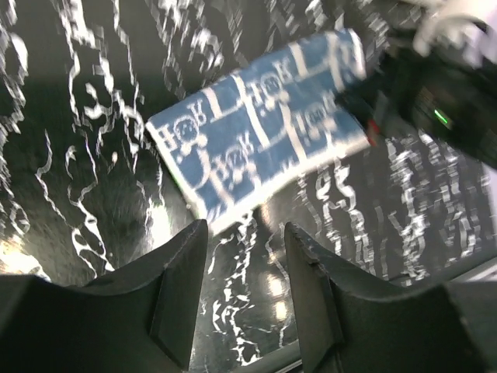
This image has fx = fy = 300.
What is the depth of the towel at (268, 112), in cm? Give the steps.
True span ≈ 14.4 cm
Edges: (244, 69), (302, 173)
Apparent span = √((302 − 244)² + (173 − 69)²) = 119 px
Distance = focal length × true span ÷ apparent span = 300 × 14.4 ÷ 119 = 36.3 cm
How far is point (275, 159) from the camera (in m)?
0.365
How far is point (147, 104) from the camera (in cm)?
32.0
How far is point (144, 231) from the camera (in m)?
0.311
